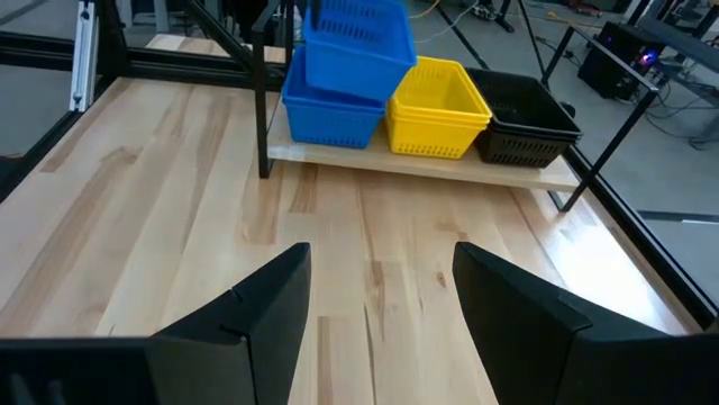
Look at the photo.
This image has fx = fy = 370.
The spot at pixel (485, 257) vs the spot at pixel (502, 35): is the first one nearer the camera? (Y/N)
Y
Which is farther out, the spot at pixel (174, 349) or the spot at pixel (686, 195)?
The spot at pixel (686, 195)
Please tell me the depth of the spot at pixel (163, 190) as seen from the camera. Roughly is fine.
41 cm
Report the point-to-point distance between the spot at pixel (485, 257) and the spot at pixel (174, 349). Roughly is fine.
7 cm
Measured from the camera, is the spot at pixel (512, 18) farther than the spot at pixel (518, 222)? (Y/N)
Y
